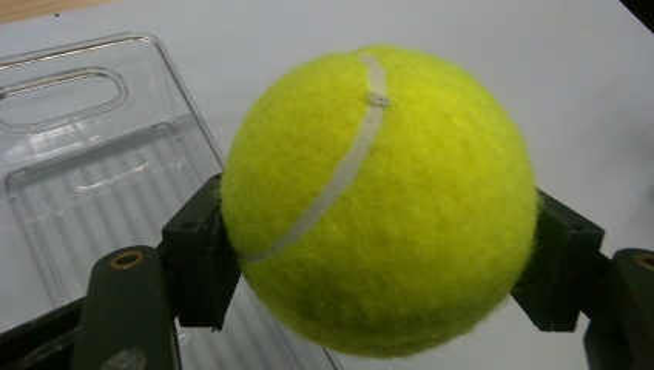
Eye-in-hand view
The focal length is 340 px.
[request] Estimate depth: point (576, 279). I need it in cm. Format: JSON
[reply] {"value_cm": 7.4}
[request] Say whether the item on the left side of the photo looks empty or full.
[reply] The clear plastic tray on the left looks empty.
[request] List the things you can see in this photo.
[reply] A yellow tennis ball, a clear ribbed plastic tray, the dark gripper fingers and a pale white-grey surface are in view.
[request] Can you tell how much farther the camera is from point (225, 96) than from point (31, 179) (cm)? Format: JSON
[reply] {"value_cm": 5.3}
[request] Does point (610, 233) lie farther from the camera than point (97, 26)? Format: JSON
[reply] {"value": true}
[request] Could you estimate how far the fuzzy yellow tennis ball @ (377, 204) is from the camera (cm)? Format: JSON
[reply] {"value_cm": 5.5}
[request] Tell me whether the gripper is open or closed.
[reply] The gripper's jaws are spread wide apart, with a ball held between them.
